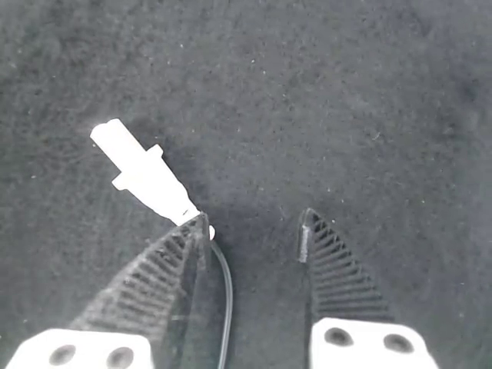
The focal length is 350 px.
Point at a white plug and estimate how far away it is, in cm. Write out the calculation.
Location: (146, 176)
Edge pixels: (110, 120), (168, 218)
Size in the image = sqrt((168 - 110)^2 + (218 - 120)^2) = 114 px
Actual size: about 4.1 cm
Depth = focal length * actual size / size in the image = 350 * 4.1 / 114 = 12.6 cm
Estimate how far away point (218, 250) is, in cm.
13.0
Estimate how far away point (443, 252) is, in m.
0.14
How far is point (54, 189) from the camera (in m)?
0.12
